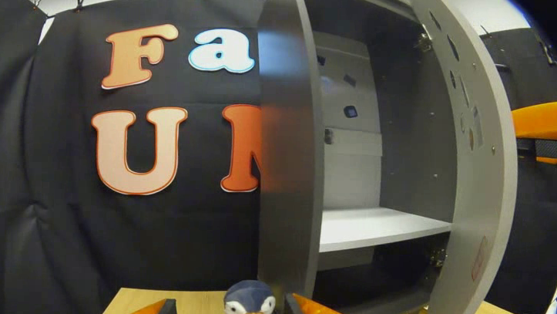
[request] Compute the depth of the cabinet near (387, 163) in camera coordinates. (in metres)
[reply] 0.676 m
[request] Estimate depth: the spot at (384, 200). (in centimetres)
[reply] 67.1 cm
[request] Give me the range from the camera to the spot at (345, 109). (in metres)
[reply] 0.687 m
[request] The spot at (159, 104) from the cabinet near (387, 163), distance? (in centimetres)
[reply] 70.6 cm
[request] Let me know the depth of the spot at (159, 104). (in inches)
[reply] 27.1 in
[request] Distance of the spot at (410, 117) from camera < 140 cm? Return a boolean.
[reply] true
